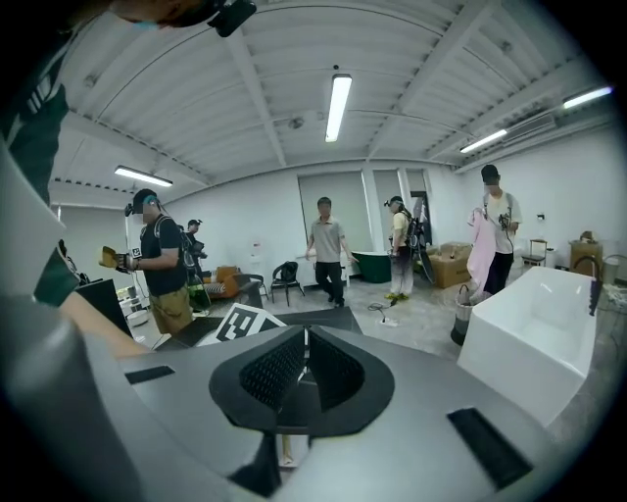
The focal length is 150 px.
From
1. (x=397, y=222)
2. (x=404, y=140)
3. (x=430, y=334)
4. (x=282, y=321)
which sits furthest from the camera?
(x=404, y=140)

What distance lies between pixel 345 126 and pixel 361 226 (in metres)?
2.16

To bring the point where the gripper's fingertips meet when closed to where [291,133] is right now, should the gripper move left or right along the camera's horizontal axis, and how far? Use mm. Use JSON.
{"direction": "left", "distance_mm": 324}

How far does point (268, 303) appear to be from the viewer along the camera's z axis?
262.5 centimetres

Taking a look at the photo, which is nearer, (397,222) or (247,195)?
(397,222)

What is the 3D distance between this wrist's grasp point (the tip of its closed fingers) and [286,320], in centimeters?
59.3

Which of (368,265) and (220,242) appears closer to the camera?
(368,265)

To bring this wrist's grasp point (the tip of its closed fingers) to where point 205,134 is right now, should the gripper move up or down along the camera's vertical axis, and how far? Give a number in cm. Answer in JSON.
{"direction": "up", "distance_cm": 184.3}

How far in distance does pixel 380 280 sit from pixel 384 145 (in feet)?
9.79

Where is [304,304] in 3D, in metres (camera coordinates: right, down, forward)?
(-0.112, 0.899, 2.422)

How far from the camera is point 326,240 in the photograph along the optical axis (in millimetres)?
1994

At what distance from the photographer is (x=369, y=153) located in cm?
278.4

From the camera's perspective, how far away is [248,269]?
329.9 cm

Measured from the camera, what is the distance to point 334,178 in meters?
3.33

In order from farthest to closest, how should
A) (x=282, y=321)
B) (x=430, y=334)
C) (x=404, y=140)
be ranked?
(x=404, y=140) > (x=430, y=334) > (x=282, y=321)

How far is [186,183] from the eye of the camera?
2909 mm

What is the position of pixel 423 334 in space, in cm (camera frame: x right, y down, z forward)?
(114.7, 84.8, 117.0)

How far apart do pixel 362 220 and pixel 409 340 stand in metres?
2.80

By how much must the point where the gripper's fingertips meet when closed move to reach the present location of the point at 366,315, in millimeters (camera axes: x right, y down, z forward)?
(745, 788, 1686)

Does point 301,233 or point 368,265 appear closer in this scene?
point 368,265

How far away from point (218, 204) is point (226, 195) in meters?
0.29

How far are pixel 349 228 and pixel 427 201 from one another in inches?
100.82

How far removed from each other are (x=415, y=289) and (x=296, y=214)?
280.2 centimetres

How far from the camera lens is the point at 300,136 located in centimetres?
225.8

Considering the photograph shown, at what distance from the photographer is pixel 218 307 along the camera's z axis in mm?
2563

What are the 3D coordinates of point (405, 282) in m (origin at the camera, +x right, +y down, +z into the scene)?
(1.379, 0.460, 1.928)

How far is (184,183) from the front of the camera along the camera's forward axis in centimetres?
287.3
